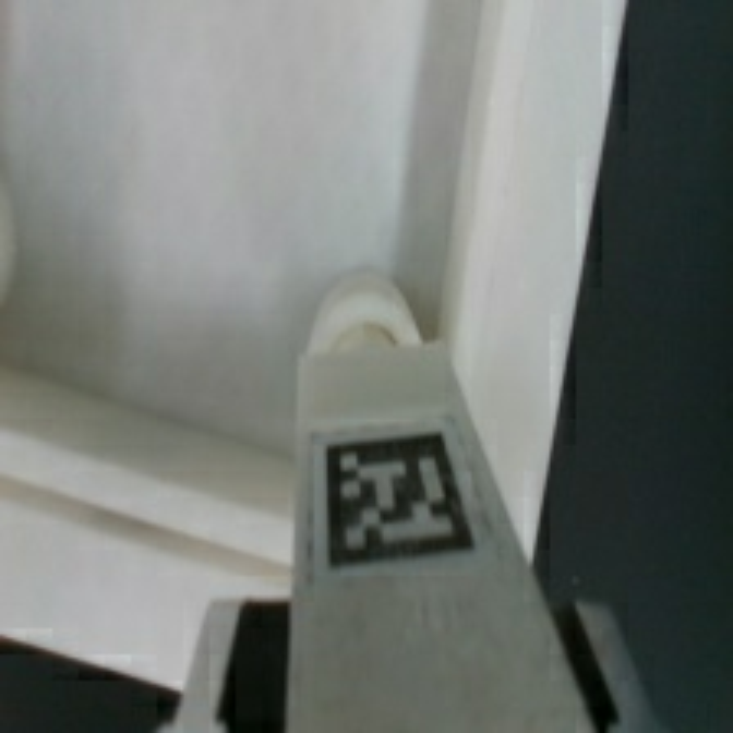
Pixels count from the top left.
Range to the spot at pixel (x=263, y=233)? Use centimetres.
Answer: 14.3 centimetres
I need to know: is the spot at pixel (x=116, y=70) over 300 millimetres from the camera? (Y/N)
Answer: N
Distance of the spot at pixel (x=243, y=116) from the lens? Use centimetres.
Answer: 13.9 centimetres
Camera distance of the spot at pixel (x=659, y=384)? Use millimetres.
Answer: 156 millimetres
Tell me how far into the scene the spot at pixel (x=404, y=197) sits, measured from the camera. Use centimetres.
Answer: 14.3 centimetres
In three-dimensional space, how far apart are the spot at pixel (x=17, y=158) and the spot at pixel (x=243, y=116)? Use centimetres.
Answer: 6.0 centimetres
